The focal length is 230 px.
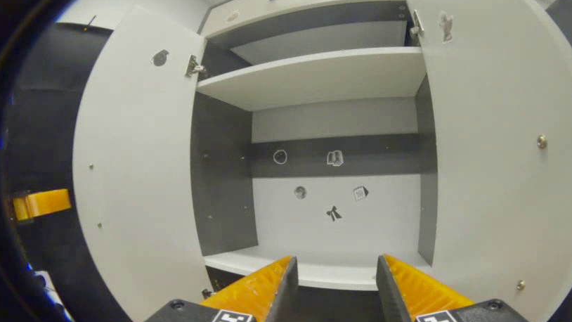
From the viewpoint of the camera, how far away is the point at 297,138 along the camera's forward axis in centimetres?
66.5

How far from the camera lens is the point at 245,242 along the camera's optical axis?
0.658 metres

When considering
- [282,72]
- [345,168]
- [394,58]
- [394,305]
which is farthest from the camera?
[345,168]

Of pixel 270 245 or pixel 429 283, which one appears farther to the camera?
pixel 270 245

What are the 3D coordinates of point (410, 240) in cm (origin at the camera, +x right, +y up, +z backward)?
(33.1, -25.1, -51.1)

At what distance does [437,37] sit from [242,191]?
63.7 centimetres

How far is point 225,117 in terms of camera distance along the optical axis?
60.6cm

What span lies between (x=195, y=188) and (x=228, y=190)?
0.127 metres

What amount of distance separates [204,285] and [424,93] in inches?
27.38

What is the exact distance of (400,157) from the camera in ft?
1.752

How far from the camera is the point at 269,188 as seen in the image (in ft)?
2.296

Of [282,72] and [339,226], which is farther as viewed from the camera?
[339,226]

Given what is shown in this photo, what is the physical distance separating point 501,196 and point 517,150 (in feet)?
0.146

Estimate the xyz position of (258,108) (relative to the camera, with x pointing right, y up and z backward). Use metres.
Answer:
(-0.087, 0.180, -0.670)

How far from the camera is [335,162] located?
0.615m

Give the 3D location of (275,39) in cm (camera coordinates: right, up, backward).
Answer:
(-4.5, 35.6, -51.1)

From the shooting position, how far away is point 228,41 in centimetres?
50.3

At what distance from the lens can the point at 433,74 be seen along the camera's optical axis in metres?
0.242

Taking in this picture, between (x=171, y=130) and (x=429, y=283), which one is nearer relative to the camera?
(x=429, y=283)

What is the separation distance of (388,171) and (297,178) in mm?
264

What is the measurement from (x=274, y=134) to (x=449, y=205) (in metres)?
0.555

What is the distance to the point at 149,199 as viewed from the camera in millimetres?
394

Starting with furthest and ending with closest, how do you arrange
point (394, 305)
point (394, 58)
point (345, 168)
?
point (345, 168)
point (394, 58)
point (394, 305)
